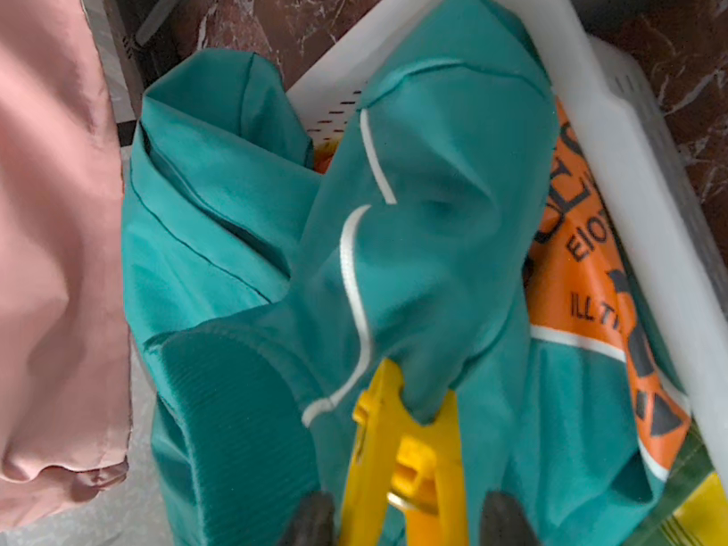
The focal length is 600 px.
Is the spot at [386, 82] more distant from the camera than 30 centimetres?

no

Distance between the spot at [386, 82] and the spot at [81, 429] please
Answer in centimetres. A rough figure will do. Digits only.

36

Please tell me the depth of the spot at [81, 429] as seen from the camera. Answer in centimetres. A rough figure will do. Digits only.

43

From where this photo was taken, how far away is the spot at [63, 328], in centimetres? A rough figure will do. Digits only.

43

